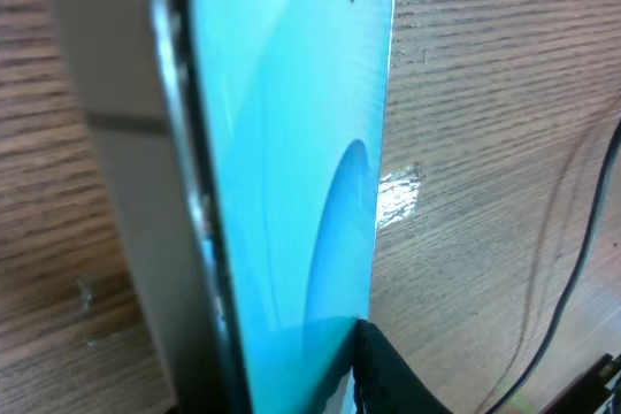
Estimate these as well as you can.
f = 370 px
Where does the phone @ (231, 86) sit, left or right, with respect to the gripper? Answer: Left.
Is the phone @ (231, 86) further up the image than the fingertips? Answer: Yes.
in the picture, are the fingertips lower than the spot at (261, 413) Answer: No.
